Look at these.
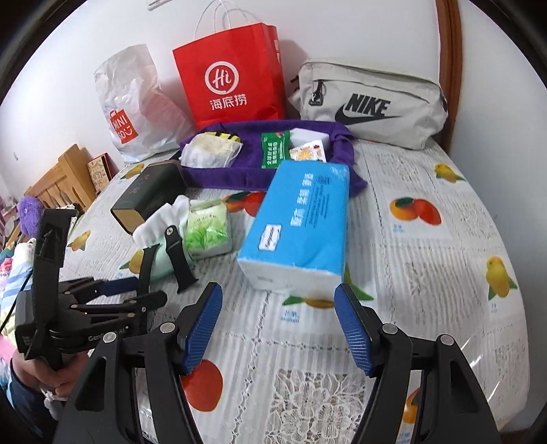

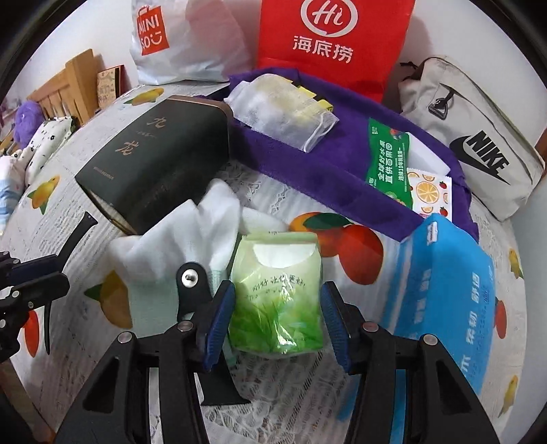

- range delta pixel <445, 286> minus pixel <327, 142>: -13 cm
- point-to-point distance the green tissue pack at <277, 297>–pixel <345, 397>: 9 cm
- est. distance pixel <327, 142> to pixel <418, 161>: 11 cm
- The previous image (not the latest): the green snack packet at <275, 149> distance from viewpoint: 35 cm
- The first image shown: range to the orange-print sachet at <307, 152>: 33 cm
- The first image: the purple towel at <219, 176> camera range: 31 cm
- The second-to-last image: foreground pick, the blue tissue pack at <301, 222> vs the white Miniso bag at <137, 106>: the blue tissue pack
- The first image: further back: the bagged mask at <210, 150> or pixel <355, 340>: the bagged mask at <210, 150>
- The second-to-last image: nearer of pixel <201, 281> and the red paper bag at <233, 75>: pixel <201, 281>
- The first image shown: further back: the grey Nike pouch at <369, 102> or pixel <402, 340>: the grey Nike pouch at <369, 102>
